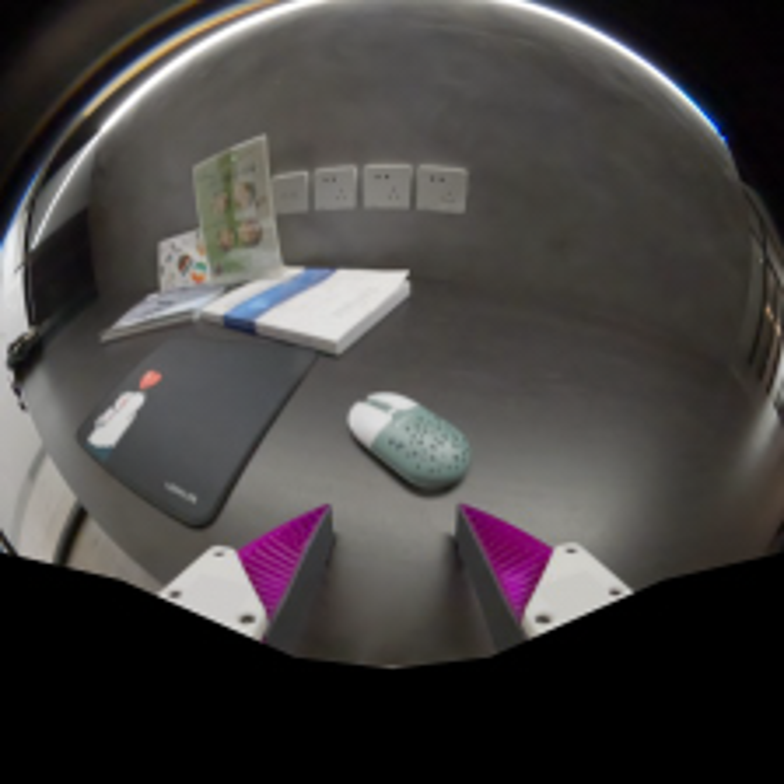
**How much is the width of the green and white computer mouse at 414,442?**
Roughly 2.0 inches

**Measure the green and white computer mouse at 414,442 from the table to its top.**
Roughly 1.2 inches

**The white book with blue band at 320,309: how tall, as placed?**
Roughly 1.5 inches

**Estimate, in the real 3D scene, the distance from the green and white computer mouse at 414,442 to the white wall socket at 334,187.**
Roughly 20.6 inches

